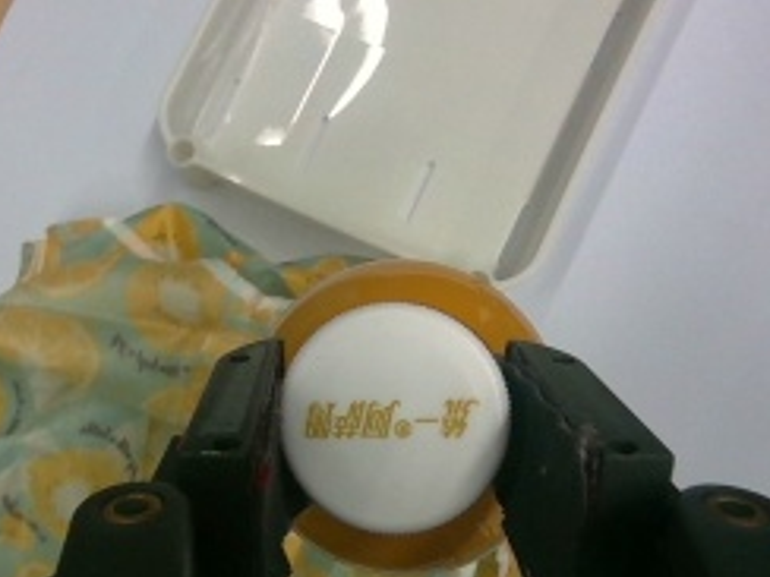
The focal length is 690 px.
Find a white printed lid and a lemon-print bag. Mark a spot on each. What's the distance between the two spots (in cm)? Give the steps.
White printed lid: at (392, 408), depth ≈ 9.5 cm
Lemon-print bag: at (58, 402), depth ≈ 30.1 cm
Difference across the image ≈ 12.9 cm
Depth difference = 30.1 - 9.5 = 20.6 cm
Total distance = sqrt(difference across the image^2 + depth difference^2) = sqrt(12.9^2 + 20.6^2) = 24.3 cm
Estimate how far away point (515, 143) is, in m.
0.363
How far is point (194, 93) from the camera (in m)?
0.365
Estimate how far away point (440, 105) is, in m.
0.368
